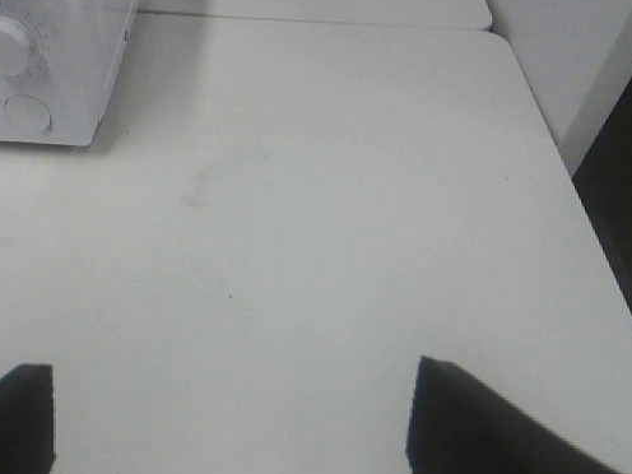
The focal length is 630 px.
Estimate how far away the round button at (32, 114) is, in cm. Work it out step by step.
Real span ≈ 3.6 cm
Endpoints: (5, 114), (50, 114)
Span in pixels = 50 − 5 = 45 px
Distance = focal length × real span / span in pixels = 630 × 3.6 / 45 = 50.4 cm
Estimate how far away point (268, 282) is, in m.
0.461
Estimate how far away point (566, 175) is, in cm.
55.1
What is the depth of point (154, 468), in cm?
36.9
